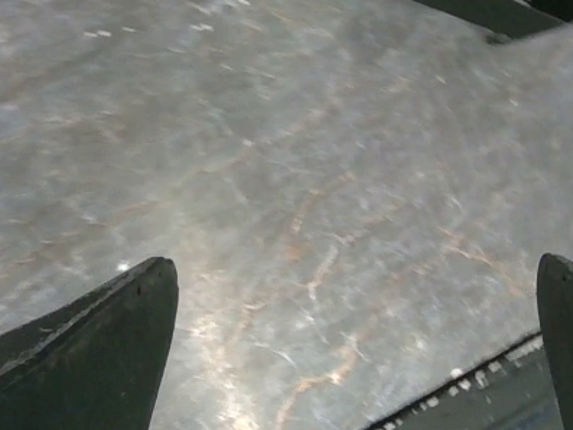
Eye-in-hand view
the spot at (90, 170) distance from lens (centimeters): 36.0
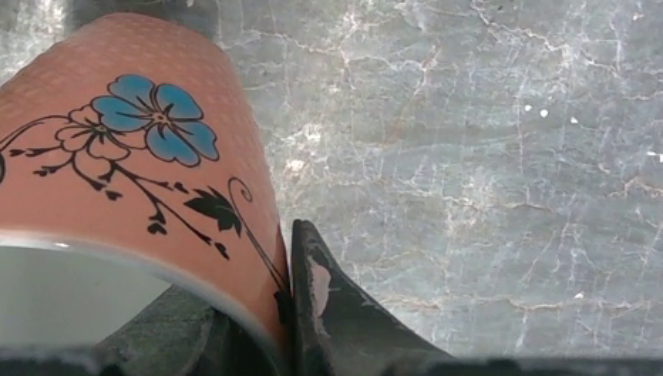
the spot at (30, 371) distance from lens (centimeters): 3.3
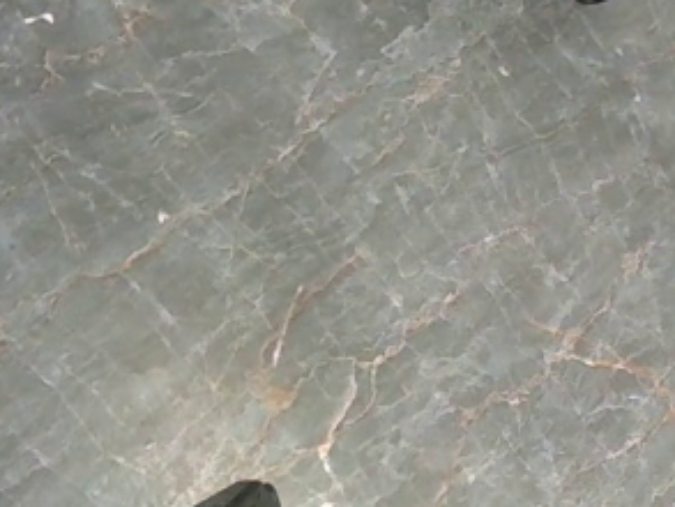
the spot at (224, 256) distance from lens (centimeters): 39.1
